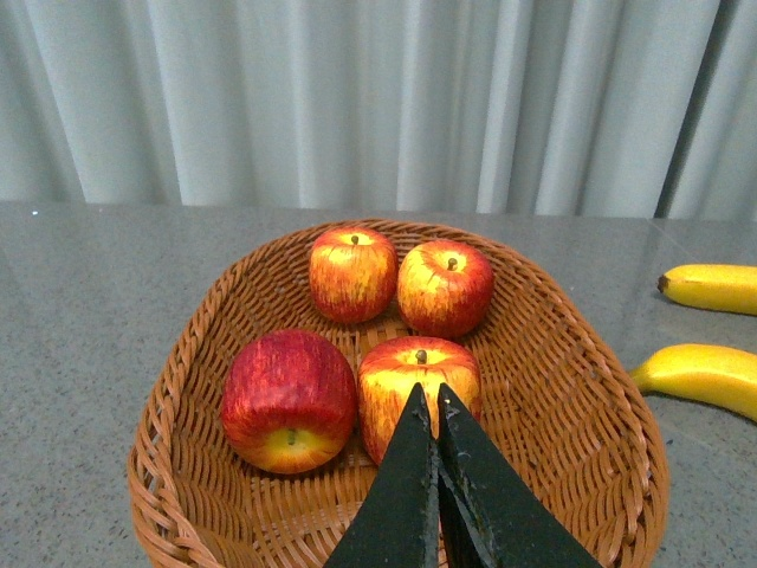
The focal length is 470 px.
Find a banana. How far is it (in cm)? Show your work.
Location: (716, 375)
Edges: (692, 399), (706, 344)
Apparent size = sqrt((706 - 692)^2 + (399 - 344)^2) = 57 px
Real size: about 3.9 cm
Distance = focal length * real size / apparent size = 470 * 3.9 / 57 = 32.2 cm
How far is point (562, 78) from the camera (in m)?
0.570
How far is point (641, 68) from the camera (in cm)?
56.6
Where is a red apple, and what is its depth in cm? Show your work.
Location: (353, 259)
Edges: (353, 227), (353, 322)
Apparent size = 322 - 227 = 95 px
Real size: about 7.5 cm
Distance = focal length * real size / apparent size = 470 * 7.5 / 95 = 37.1 cm
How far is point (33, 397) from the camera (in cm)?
32.3
